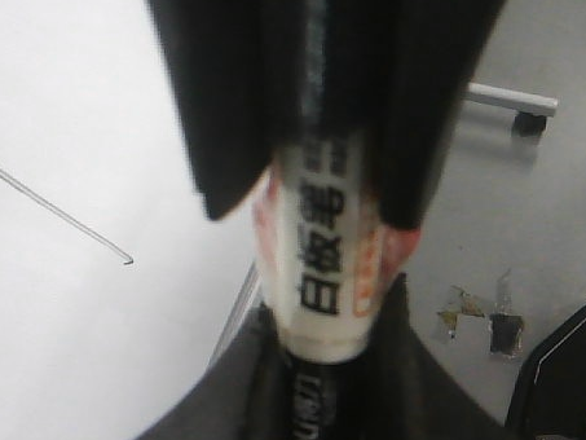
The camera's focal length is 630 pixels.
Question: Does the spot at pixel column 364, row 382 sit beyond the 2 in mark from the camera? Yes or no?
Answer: yes

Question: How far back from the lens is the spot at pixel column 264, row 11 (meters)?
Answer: around 0.074 m

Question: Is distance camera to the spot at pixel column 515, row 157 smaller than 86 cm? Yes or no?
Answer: no

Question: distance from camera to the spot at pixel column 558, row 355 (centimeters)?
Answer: around 85.5 cm

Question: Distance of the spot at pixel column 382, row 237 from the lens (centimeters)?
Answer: around 9.1 cm

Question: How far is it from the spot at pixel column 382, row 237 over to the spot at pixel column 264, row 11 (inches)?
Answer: around 1.4 in

